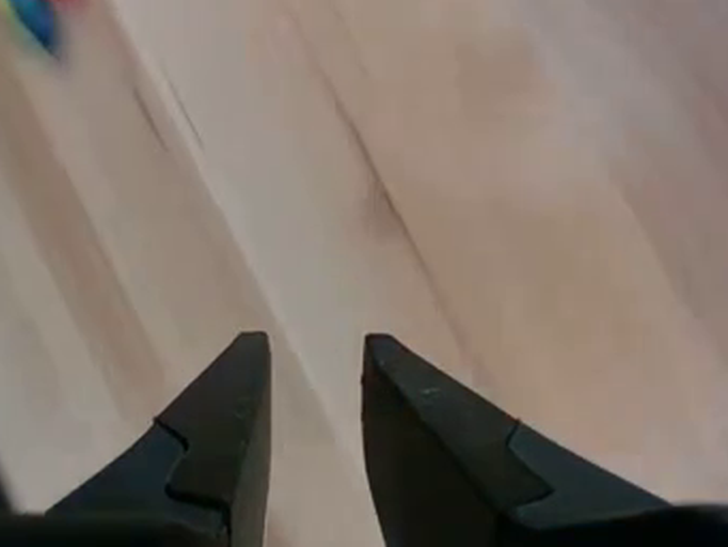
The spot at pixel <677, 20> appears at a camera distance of 14.3cm.
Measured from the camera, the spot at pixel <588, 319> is 15.8cm away.
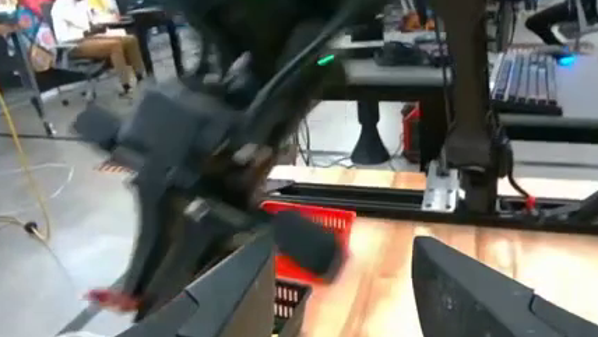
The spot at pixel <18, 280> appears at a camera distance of 214.4cm.
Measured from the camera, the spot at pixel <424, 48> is 108.2cm away.
